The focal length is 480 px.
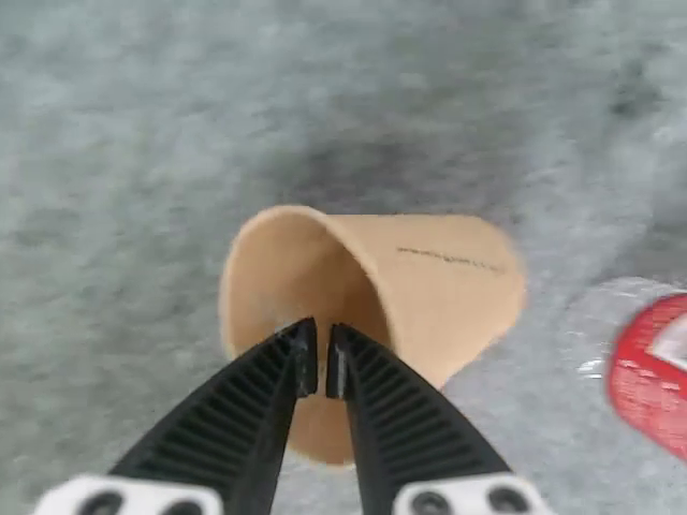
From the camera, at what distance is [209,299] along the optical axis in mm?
201

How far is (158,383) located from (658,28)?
0.274m

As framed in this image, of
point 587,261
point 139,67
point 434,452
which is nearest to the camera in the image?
point 434,452

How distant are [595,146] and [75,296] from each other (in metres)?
0.234

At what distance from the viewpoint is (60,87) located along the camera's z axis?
175 millimetres

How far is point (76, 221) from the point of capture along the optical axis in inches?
7.25

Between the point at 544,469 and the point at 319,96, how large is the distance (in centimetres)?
21.7

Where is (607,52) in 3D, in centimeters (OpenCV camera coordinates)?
(11.6, -9.4, 22.1)

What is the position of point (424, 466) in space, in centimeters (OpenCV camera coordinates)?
(1.3, 3.7, 8.5)

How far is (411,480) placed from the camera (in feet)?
0.271

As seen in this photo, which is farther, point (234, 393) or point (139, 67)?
point (139, 67)

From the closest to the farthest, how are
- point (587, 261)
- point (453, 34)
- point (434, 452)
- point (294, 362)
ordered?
point (434, 452), point (294, 362), point (453, 34), point (587, 261)

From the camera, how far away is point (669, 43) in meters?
0.226

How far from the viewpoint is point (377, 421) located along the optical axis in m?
0.097

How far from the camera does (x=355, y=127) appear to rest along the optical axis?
20.2 centimetres

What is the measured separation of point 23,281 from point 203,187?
0.076 meters

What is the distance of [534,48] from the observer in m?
0.213

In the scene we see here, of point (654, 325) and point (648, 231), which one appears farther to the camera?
point (648, 231)

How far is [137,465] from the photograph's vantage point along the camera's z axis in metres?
0.081

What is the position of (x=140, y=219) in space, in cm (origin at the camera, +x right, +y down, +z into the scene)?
(-8.3, -1.5, 18.9)

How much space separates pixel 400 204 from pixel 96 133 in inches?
4.84

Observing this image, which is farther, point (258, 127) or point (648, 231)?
point (648, 231)

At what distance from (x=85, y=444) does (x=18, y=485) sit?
32 millimetres
